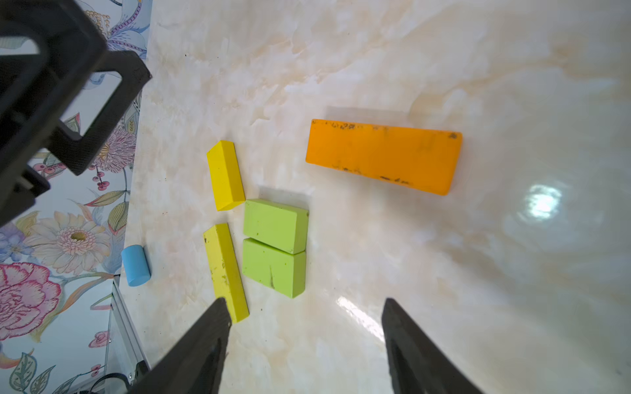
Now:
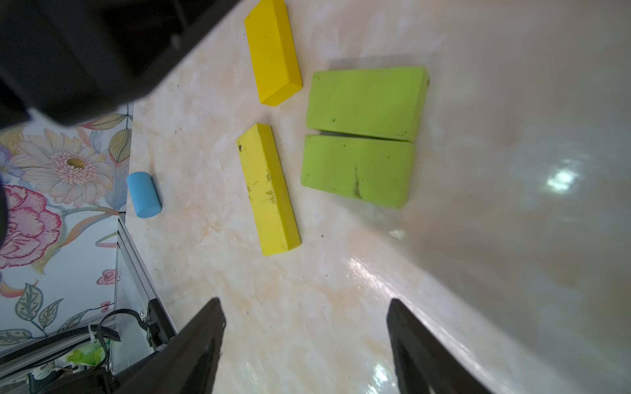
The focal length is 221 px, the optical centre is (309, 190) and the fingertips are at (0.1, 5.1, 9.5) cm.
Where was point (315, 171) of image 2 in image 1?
[249, 266]
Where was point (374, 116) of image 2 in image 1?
[277, 235]
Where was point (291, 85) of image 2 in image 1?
[235, 202]
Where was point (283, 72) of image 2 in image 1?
[229, 194]
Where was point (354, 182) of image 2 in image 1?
[270, 277]
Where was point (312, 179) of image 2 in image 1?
[248, 271]
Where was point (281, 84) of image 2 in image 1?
[228, 201]
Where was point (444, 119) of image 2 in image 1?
[318, 237]
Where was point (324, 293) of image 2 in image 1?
[265, 354]
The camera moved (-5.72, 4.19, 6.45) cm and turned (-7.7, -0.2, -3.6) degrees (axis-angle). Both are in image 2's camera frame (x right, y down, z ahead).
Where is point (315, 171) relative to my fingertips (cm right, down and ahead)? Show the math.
In image 1: (249, 266)
Lens distortion: small
Corrected for the turn = (249, 266) rotated by (7.7, 0.2, 3.6) degrees = (248, 230)
Parallax in x = 248 - 315 = -67 px
Pixels from centre = 248 - 309 = -61 px
Depth = (focal length × move right - pixels from centre × move ahead) / parallax = (221 × (-5.72) - (-61) × 6.45) / (-67) = (-1264.12 - (-393.45)) / (-67) = -870.67 / (-67) = 13.0 cm
Right of the camera = (x - centre x) × depth / focal length = (315 - 309) × 13.0 / 221 = 0.4 cm
Down from the camera = (y - centre y) × depth / focal length = (171 - 190) × 13.0 / 221 = -1.1 cm
From the fingertips = (right, down, depth) - fingertips = (0.4, -1.1, 13.0) - (0.1, 5.1, 9.5) = (0.3, -6.2, 3.5) cm
Between the fingers? no
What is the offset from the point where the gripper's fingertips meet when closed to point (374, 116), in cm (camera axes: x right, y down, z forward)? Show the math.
In image 1: (277, 235)
Lens distortion: small
Corrected for the turn = (277, 235) rotated by (7.7, 0.2, 3.6) degrees = (277, 203)
Parallax in x = 277 - 374 = -97 px
Pixels from centre = 277 - 309 = -32 px
Depth = (focal length × move right - pixels from centre × move ahead) / parallax = (221 × (-5.72) - (-32) × 6.45) / (-97) = (-1264.12 - (-206.4)) / (-97) = -1057.72 / (-97) = 10.9 cm
Right of the camera ≈ 3.2 cm
Down from the camera ≈ -3.4 cm
From the fingertips = (right, down, depth) - fingertips = (3.2, -3.4, 10.9) - (0.1, 5.1, 9.5) = (3.1, -8.5, 1.4) cm
Between the fingers? no
